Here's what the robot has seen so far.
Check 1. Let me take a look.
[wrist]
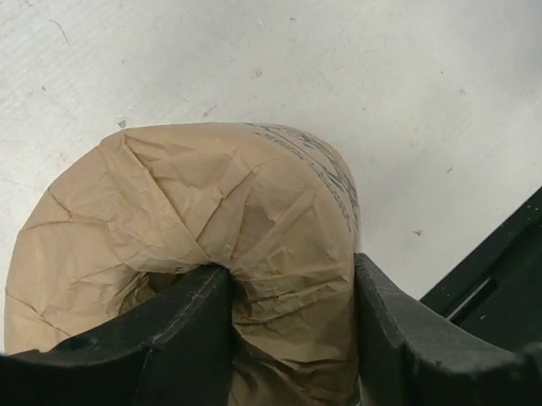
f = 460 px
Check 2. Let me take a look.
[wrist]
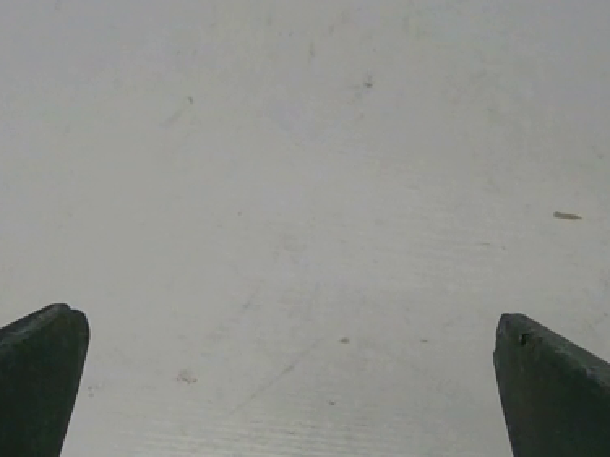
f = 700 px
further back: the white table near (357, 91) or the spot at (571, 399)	the white table near (357, 91)
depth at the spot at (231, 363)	12 in
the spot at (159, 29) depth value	16 in
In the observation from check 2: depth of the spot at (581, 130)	14 in
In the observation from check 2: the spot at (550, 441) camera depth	4 in
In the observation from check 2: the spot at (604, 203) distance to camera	13 in
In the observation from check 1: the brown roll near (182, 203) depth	5 in
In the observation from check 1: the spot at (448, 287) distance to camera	13 in
